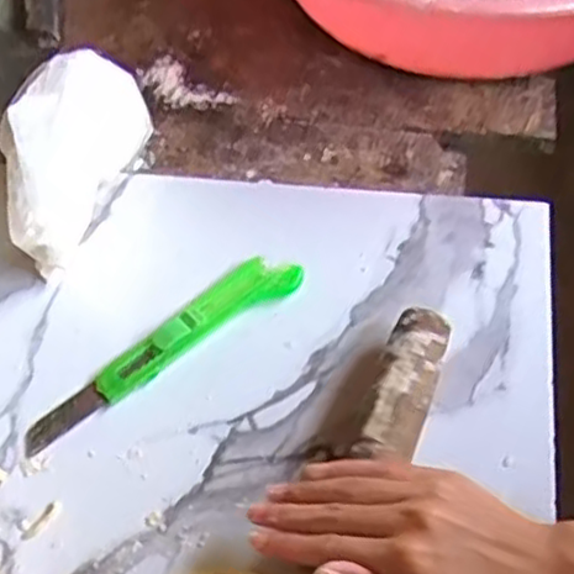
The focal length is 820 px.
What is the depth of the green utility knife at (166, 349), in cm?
50.3
